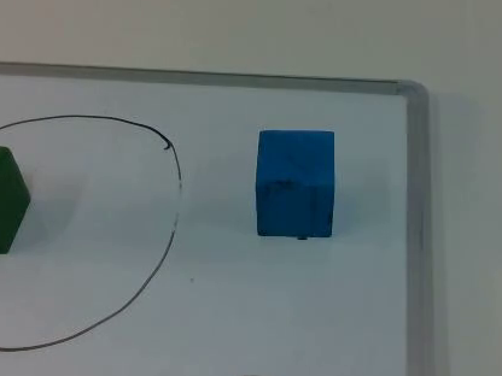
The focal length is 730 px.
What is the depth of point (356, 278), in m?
0.46
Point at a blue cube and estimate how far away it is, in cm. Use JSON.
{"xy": [296, 159], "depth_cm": 45.8}
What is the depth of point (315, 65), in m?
0.61
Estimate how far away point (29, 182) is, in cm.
52.1
